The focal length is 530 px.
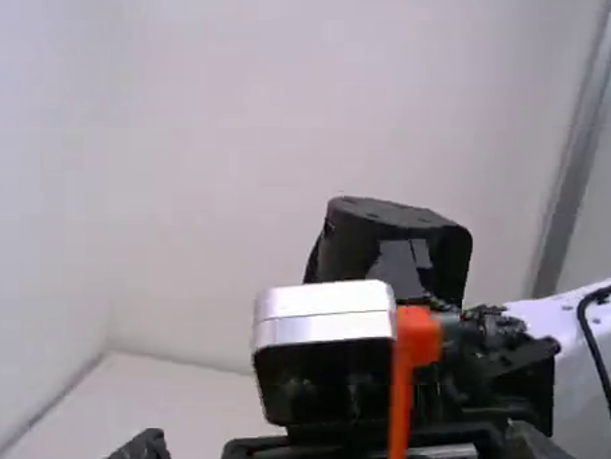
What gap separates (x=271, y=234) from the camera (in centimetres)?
95.9

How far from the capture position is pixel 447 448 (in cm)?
17.7

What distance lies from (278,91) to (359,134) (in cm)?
15.3

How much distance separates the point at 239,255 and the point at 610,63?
69.0cm

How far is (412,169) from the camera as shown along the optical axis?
2.965 ft

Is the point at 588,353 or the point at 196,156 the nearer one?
the point at 588,353

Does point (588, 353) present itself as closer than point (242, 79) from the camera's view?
Yes

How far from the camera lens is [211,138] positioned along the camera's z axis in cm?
92.9

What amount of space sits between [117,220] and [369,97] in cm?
50.7

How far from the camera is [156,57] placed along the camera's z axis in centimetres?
90.6

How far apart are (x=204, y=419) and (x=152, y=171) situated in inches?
17.44

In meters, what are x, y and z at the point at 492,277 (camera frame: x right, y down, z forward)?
(0.338, 0.086, 0.928)

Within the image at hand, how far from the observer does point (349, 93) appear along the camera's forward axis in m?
0.886

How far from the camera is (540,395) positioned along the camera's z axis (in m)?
0.271

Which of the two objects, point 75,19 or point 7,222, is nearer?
point 7,222

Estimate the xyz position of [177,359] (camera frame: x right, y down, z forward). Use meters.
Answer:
(-0.253, 0.258, 1.042)

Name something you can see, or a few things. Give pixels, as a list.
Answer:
- tie [398,458]

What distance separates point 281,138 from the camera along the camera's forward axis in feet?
3.005
